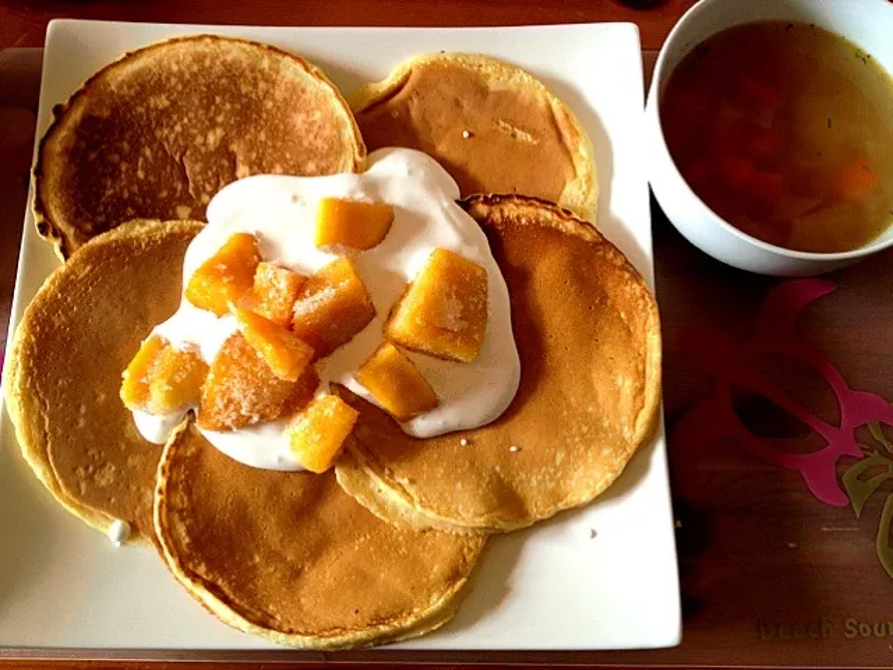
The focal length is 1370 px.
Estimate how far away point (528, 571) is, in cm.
50.7
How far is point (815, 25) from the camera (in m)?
0.538
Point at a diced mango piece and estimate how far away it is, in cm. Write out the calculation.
Location: (443, 309)
Opposite edges: (423, 352), (466, 258)
Apparent size = √((466 − 423)² + (352 − 258)²) = 103 px
Physical size ≈ 3.7 cm
Depth = focal length × physical size / apparent size = 1370 × 3.7 / 103 = 49.2 cm
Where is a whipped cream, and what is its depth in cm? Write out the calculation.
Location: (380, 277)
Opposite edges: (184, 279), (505, 293)
Apparent size = √((505 − 184)² + (293 − 279)²) = 321 px
Physical size ≈ 11.9 cm
Depth = focal length × physical size / apparent size = 1370 × 11.9 / 321 = 50.8 cm
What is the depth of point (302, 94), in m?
0.537
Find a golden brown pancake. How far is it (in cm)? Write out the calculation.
Location: (553, 397)
Opposite edges: (436, 525), (623, 257)
Apparent size = √((623 − 436)² + (525 − 257)²) = 327 px
Physical size ≈ 12.2 cm
Depth = focal length × physical size / apparent size = 1370 × 12.2 / 327 = 51.1 cm
